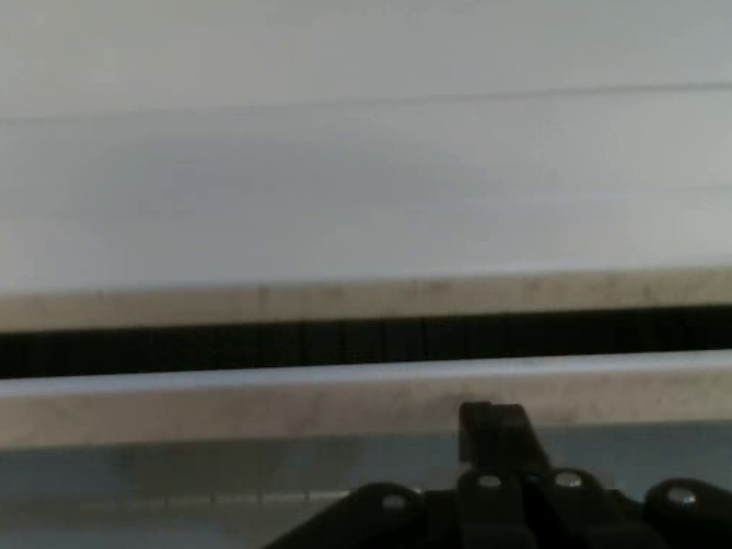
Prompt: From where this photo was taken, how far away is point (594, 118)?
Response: roughly 0.229 m

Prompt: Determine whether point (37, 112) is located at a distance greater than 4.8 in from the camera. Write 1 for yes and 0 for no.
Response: 1

